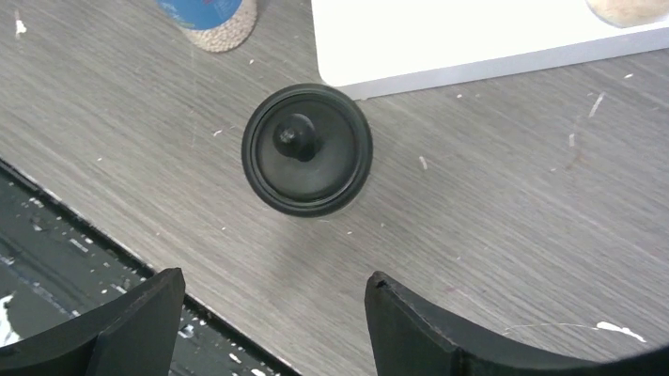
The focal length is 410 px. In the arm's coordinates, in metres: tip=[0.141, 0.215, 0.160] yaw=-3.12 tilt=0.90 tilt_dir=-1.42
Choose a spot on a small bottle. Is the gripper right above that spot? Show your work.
Small bottle: pixel (215, 23)
Going straight down, the gripper lands at: (308, 258)
Gap right in the picture ≈ -0.053 m
Gap up in the picture ≈ 0.152 m
Picture right, in the arm's axes = (cos(yaw), sin(yaw)) = (cos(-3.12), sin(-3.12)) = (-1.000, -0.022)
Picture up, in the arm's axes = (-sin(yaw), cos(yaw)) = (0.022, -1.000)
Move = gap right × picture right + gap up × picture up = -0.053 × (-1.000, -0.022) + 0.152 × (0.022, -1.000) = (0.056, -0.151) m
Goal = tip + move = (0.141, 0.215) + (0.056, -0.151) = (0.197, 0.064) m
Length of the move = √(0.056² + (-0.151)²) = 0.161 m
Lined up (within 0.02 m)? 0.161 ≥ 0.02, so no
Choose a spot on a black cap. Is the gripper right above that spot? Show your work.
Black cap: pixel (307, 140)
Going straight down, the gripper lands at: (308, 258)
Gap right in the picture ≈ 0.014 m
Gap up in the picture ≈ 0.052 m
Picture right, in the arm's axes = (cos(yaw), sin(yaw)) = (cos(-3.12), sin(-3.12)) = (-1.000, -0.022)
Picture up, in the arm's axes = (-sin(yaw), cos(yaw)) = (0.022, -1.000)
Move = gap right × picture right + gap up × picture up = 0.014 × (-1.000, -0.022) + 0.052 × (0.022, -1.000) = (-0.013, -0.052) m
Goal = tip + move = (0.141, 0.215) + (-0.013, -0.052) = (0.128, 0.163) m
Length of the move = √((-0.013)² + (-0.052)²) = 0.054 m
Lined up (within 0.02 m)? 0.054 ≥ 0.02, so no
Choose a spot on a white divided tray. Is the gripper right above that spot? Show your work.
White divided tray: pixel (398, 46)
Going straight down, the gripper lands at: (308, 258)
Gap right in the picture ≈ 0.061 m
Gap up in the picture ≈ 0.130 m
Picture right, in the arm's axes = (cos(yaw), sin(yaw)) = (cos(-3.12), sin(-3.12)) = (-1.000, -0.022)
Picture up, in the arm's axes = (-sin(yaw), cos(yaw)) = (0.022, -1.000)
Move = gap right × picture right + gap up × picture up = 0.061 × (-1.000, -0.022) + 0.130 × (0.022, -1.000) = (-0.058, -0.131) m
Goal = tip + move = (0.141, 0.215) + (-0.058, -0.131) = (0.083, 0.084) m
Length of the move = √((-0.058)² + (-0.131)²) = 0.143 m
Lined up (within 0.02 m)? 0.143 ≥ 0.02, so no
